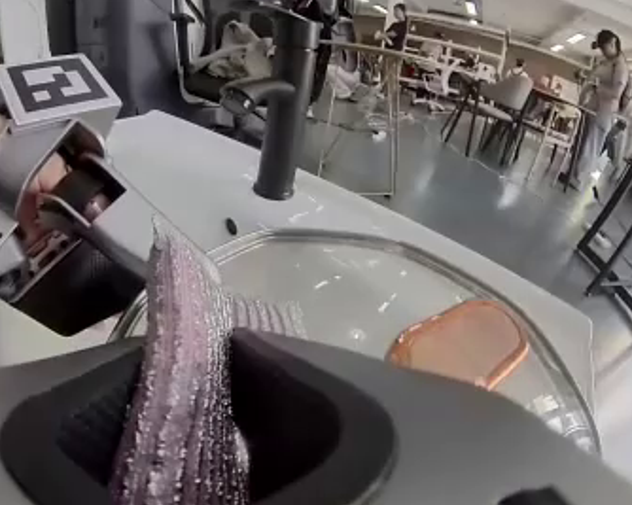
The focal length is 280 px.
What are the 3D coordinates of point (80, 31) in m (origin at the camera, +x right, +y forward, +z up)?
(-1.089, 0.789, 1.085)

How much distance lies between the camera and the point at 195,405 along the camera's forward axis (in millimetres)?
85

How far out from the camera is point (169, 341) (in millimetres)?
85

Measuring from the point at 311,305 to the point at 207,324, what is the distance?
0.399 feet

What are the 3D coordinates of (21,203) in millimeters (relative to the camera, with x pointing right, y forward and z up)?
(-126, 79, 15)

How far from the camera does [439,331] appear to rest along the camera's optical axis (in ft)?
0.38

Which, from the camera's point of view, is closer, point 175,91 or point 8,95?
point 8,95

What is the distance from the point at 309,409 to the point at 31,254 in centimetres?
17.0

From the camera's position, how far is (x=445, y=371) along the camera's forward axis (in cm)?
10.4

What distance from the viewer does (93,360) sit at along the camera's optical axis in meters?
0.07

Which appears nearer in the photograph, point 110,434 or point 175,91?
point 110,434

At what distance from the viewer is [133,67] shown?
2.961ft

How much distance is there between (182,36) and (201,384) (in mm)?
1456

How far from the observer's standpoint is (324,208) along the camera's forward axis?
11.99 inches

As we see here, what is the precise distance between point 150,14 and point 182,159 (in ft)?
3.82

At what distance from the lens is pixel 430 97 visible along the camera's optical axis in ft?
12.65

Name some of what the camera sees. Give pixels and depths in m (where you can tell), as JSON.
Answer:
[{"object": "glittery purple scrubbing cloth", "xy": [165, 320], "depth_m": 0.087}, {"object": "copper-coloured handle", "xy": [458, 345]}]

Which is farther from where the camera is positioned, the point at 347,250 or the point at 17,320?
the point at 347,250
